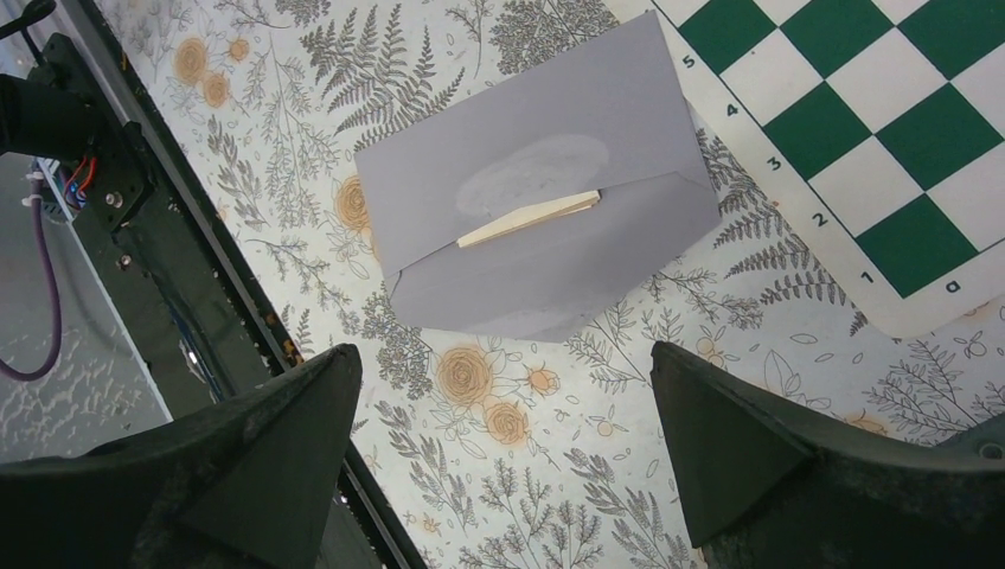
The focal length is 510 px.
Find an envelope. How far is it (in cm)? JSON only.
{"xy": [581, 127], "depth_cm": 30.9}
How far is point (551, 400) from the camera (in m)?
0.32
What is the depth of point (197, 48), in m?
0.43
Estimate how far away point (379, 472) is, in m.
0.37
